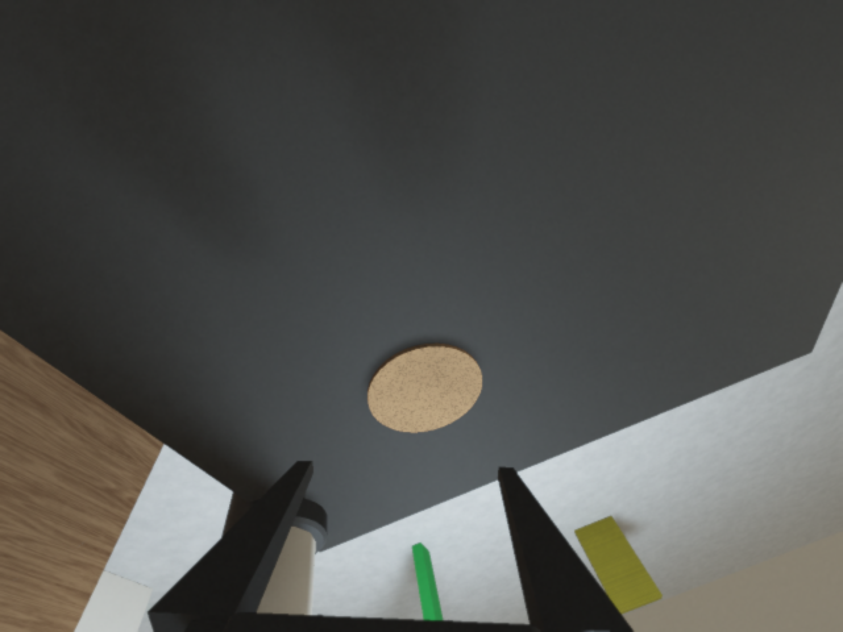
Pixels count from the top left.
In the gripper frame, the vertical correction needed to align with the point at x=498, y=196 is 12.4 centimetres up.
I can touch the point at x=631, y=217 with my fingertips by moving 13.8 centimetres right, 11.1 centimetres up and 9.9 centimetres forward.
The end-effector-frame vertical offset from the gripper line to the point at x=611, y=271 comes out to 7.5 centimetres up.
Taken left-right from the claw, the coaster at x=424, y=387 is located 0.8 centimetres right.
To line the gripper up with the point at x=498, y=196, it needs to move 4.9 centimetres right.
